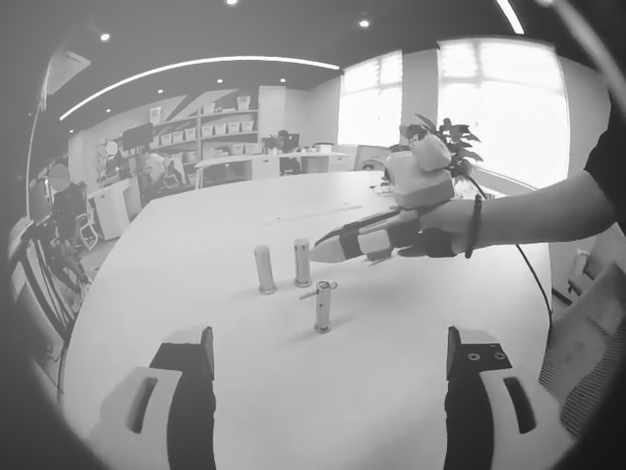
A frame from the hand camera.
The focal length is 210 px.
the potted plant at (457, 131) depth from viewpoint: 63.0 centimetres
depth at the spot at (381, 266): 33.1 centimetres
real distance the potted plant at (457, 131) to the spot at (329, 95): 450.2 centimetres
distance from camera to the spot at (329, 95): 402.5 centimetres
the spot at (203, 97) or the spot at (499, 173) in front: the spot at (499, 173)
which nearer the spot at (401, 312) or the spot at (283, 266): the spot at (401, 312)
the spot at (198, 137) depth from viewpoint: 366.2 centimetres
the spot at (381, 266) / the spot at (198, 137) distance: 507.0 centimetres
